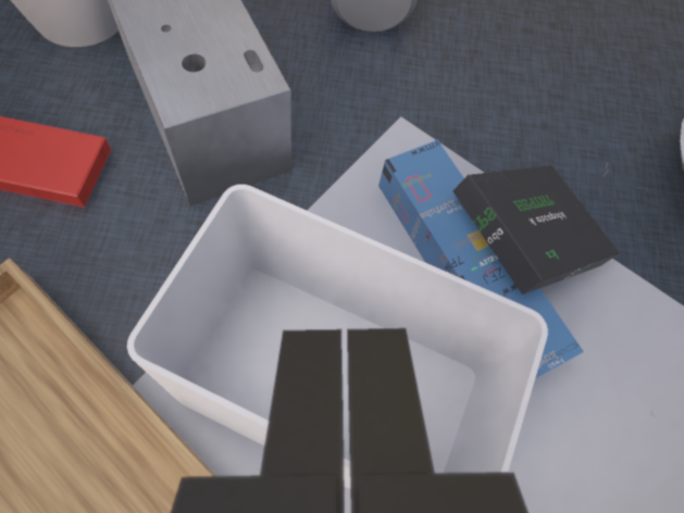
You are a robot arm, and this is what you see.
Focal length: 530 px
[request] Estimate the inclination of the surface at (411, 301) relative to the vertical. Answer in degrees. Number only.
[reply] 0
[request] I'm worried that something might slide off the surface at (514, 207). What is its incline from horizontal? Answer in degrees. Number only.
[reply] 25
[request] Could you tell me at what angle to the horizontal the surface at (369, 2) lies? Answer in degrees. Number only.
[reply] 90
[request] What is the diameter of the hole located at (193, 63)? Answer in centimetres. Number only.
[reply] 1.1
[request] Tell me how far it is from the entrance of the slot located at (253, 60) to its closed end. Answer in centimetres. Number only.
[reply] 0.7
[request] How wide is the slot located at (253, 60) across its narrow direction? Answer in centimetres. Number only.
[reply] 0.6
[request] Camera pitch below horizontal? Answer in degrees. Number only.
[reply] 64
